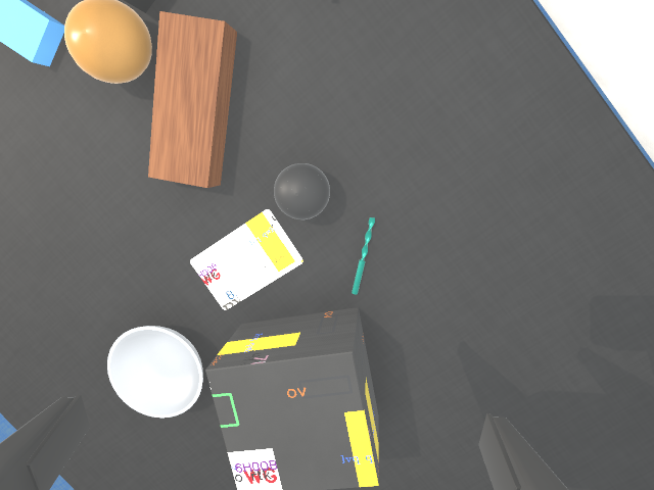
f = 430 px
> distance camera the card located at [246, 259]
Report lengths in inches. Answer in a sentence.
From the lens, the card located at [246, 259] is about 14.4 inches away.
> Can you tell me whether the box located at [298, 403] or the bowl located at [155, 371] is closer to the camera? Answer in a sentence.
Checking the box located at [298, 403] against the bowl located at [155, 371], the one with less depth is the box.
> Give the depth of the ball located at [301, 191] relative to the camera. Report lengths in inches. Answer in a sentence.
The scene depth at the ball located at [301, 191] is 12.0 inches.
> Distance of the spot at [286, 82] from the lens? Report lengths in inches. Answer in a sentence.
The z-distance from the camera to the spot at [286, 82] is 13.1 inches.
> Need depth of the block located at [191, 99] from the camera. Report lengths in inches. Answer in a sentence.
The block located at [191, 99] is at a depth of 12.4 inches.
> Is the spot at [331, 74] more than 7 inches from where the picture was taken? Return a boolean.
true
